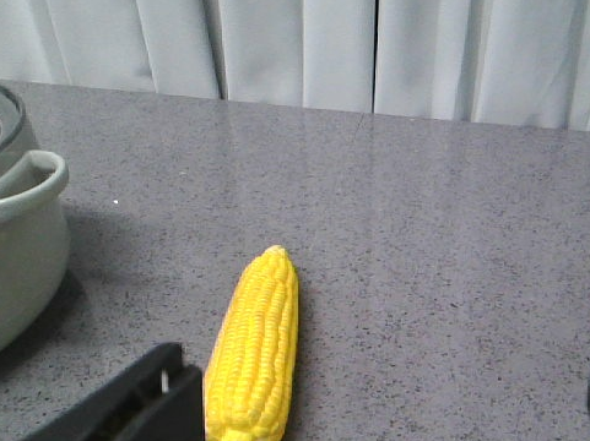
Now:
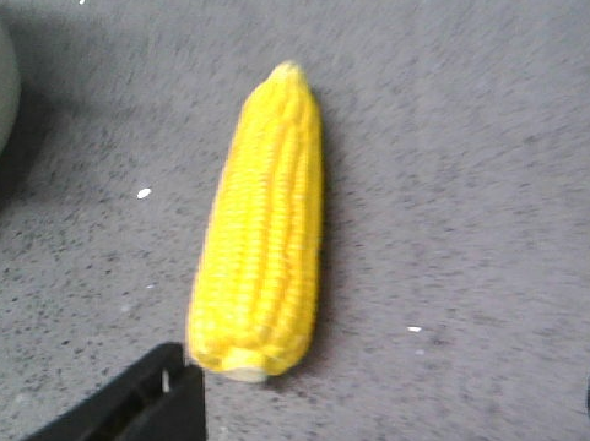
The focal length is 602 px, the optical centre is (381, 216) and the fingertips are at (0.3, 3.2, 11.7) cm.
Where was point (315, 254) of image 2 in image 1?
[292, 370]
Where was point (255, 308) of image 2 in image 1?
[249, 397]
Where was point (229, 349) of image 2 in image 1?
[226, 430]
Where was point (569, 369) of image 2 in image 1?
out of view
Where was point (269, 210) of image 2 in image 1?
[261, 334]
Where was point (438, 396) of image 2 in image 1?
out of view
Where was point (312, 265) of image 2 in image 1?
[289, 376]
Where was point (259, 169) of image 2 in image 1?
[254, 309]
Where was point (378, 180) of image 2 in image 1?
[339, 331]
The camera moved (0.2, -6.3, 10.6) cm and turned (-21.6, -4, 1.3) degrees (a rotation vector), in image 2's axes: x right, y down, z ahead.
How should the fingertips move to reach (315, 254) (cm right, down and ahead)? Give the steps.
In image 1: (292, 370)
Lens distortion: small
Without the rotation = (292, 370) rotated by (21.6, 4, -1.3) degrees = (337, 140)
Parallax in y = 140 - 254 = -114 px
Pixels from centre = 140 - 216 = -76 px
Depth = (focal length * move down - pixels from centre * move ahead) / parallax = (602 * (-6.3) - (-76) * 10.6) / (-114) = (-3792.6 - (-805.6)) / (-114) = -2987 / (-114) = 26.2 cm
Right of the camera = (x - centre x) * depth / focal length = (315 - 381) * 26.2 / 602 = -2.9 cm
Down from the camera = (y - centre y) * depth / focal length = (254 - 216) * 26.2 / 602 = 1.7 cm
Offset = (right, down, depth) - fingertips = (-2.9, 1.7, 26.2) - (0.3, 3.2, 11.7) = (-3.2, -1.5, 14.5) cm
Would the fingertips close on that exact spot? no
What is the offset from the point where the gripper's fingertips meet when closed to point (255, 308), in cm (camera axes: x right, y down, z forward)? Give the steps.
In image 1: (249, 397)
Lens distortion: small
Without the rotation = (249, 397) rotated by (21.6, 4, -1.3) degrees = (299, 166)
Parallax in y = 166 - 308 = -142 px
Pixels from centre = 166 - 216 = -50 px
Depth = (focal length * move down - pixels from centre * move ahead) / parallax = (602 * (-6.3) - (-50) * 10.6) / (-142) = (-3792.6 - (-530)) / (-142) = -3262.6 / (-142) = 23.0 cm
Right of the camera = (x - centre x) * depth / focal length = (255 - 381) * 23.0 / 602 = -4.8 cm
Down from the camera = (y - centre y) * depth / focal length = (308 - 216) * 23.0 / 602 = 3.5 cm
Offset = (right, down, depth) - fingertips = (-4.8, 3.5, 23.0) - (0.3, 3.2, 11.7) = (-5.1, 0.3, 11.3) cm
Would the fingertips close on that exact spot? no
